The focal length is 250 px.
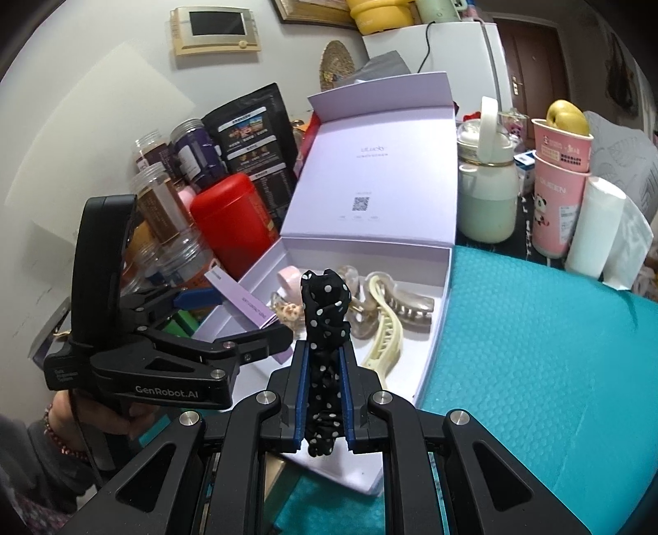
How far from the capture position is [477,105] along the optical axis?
593 millimetres

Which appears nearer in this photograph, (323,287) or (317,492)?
(323,287)

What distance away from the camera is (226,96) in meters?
0.445

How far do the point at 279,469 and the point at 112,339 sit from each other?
0.447 ft

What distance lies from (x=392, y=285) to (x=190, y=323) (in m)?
0.271

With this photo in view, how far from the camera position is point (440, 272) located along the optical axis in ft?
0.826

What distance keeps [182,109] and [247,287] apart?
1.279ft

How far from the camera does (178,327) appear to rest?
0.296 meters

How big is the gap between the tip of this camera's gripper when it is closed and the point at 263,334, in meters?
0.043

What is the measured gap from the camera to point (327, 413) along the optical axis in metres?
0.112

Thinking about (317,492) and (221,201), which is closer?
(317,492)

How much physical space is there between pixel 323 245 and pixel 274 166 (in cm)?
17.2

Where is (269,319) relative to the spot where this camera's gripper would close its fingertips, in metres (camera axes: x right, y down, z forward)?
(-0.037, -0.012, 0.032)

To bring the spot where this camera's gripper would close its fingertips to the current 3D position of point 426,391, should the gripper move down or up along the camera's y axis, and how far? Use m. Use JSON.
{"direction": "down", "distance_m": 0.057}

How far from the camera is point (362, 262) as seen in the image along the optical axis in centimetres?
29.9

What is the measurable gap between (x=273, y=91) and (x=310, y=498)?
504 mm

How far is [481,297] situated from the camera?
0.235m

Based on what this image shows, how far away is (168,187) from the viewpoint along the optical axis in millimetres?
270

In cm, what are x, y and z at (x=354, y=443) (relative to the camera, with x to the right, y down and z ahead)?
(0.9, 4.6, 6.1)

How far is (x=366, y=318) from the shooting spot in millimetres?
240

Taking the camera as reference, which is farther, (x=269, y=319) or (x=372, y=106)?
(x=372, y=106)

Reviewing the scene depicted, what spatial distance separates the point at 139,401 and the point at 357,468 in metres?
0.160

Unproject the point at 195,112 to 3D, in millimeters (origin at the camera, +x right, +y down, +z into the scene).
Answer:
(-260, -342, 382)

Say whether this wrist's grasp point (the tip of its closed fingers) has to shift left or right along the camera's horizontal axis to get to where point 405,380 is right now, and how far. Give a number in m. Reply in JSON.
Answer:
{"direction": "right", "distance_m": 0.070}

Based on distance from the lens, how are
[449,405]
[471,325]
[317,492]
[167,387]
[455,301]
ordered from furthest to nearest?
1. [455,301]
2. [471,325]
3. [449,405]
4. [317,492]
5. [167,387]

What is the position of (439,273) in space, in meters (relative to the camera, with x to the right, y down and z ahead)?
(0.124, -0.008, 0.254)

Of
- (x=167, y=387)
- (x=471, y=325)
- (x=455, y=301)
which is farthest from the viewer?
(x=455, y=301)
